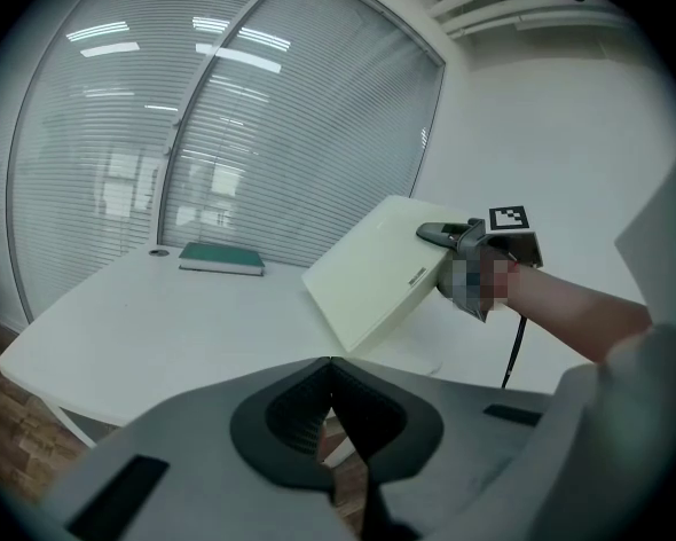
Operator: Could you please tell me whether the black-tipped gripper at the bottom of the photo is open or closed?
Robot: Closed, with its tips together
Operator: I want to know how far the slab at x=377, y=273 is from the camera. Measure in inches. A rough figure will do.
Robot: 12 in
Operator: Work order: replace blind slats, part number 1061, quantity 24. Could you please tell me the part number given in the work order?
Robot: 1061
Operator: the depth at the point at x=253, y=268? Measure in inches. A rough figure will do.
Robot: 20 in
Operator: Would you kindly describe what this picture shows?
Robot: A person's arm with a hand-held gripper tilts a pale, flat box above a white table, with a green book lying near a window with blinds and another gripper in the foreground.
